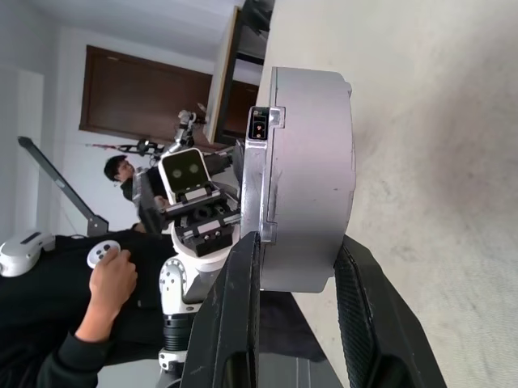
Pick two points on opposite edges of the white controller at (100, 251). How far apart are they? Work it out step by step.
Actual size ≈ 6.8 cm
Endpoints: (87, 261), (115, 242)
Size in pixels = √((115 − 87)² + (261 − 242)²) = 34 px
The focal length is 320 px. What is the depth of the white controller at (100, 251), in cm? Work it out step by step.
Distance from the camera = focal length × actual size ÷ size in pixels = 320 × 6.8 ÷ 34 = 64.0 cm
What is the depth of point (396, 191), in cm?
24.1
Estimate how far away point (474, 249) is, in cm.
17.0
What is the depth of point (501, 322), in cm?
15.3
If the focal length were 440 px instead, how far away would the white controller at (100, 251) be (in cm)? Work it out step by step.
Distance from the camera = focal length × actual size ÷ size in pixels = 440 × 6.8 ÷ 34 = 88.0 cm
